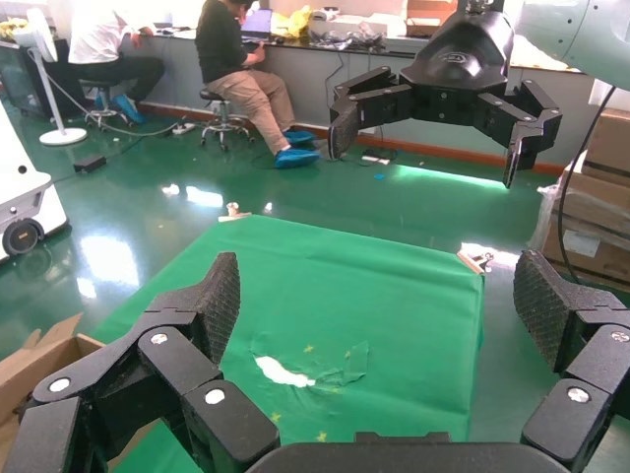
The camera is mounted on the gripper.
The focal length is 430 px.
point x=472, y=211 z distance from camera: 103.6 in
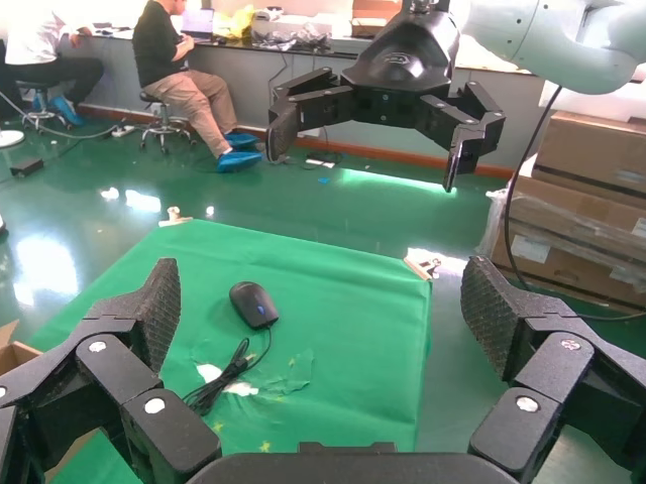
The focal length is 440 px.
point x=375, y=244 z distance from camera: 95.6 in
